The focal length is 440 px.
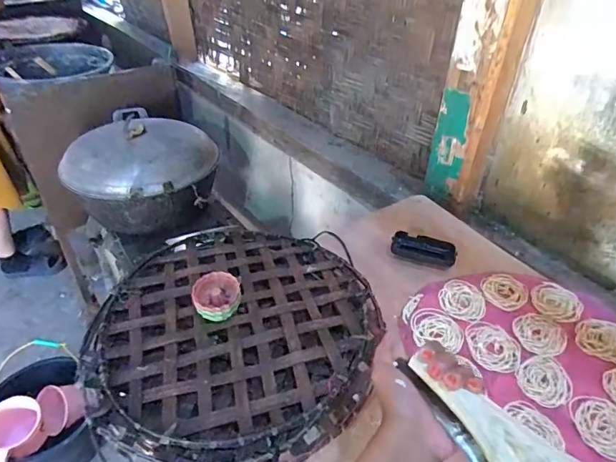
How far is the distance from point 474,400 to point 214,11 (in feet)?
5.457

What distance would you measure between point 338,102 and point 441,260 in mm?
724

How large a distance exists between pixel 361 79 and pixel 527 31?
1.669ft

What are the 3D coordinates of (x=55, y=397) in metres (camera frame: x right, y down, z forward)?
(-0.756, 0.501, 1.326)

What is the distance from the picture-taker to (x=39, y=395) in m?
1.322

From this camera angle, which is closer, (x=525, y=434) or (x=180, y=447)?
(x=525, y=434)

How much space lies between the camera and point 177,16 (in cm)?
173.9

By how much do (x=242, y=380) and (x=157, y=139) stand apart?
944 mm

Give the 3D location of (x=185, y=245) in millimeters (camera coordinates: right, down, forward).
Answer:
(-198, 24, 715)

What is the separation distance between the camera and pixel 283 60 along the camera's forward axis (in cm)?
143.7

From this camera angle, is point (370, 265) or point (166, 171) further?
point (166, 171)

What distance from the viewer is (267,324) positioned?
60.3 cm

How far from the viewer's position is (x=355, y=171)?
47.23 inches

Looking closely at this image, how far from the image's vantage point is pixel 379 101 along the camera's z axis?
1.163 metres

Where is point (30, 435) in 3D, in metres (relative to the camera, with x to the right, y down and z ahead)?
(-0.799, 0.591, 1.277)

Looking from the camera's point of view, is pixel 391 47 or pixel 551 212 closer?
pixel 551 212

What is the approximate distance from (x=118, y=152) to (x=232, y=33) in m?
0.665

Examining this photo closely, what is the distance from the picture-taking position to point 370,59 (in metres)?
1.132

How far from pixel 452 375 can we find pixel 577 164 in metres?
0.585

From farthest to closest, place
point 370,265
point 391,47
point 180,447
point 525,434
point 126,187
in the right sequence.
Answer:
point 126,187 → point 391,47 → point 370,265 → point 180,447 → point 525,434

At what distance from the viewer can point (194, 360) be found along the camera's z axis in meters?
0.560

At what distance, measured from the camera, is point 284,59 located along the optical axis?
4.698 ft

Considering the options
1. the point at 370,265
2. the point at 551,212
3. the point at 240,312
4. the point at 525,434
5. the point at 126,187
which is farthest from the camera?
the point at 126,187
